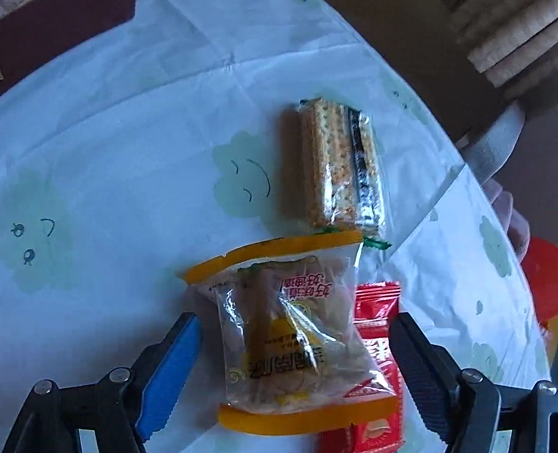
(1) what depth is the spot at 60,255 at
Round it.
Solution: Around 11 centimeters.
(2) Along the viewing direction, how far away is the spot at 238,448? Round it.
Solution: Around 11 centimeters.
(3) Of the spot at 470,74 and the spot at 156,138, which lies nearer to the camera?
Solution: The spot at 156,138.
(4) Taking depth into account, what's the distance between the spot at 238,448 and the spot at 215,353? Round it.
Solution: Around 5 centimeters.
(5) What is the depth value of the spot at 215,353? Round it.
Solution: Around 12 centimeters.
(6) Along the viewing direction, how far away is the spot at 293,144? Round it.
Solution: Around 18 centimeters.
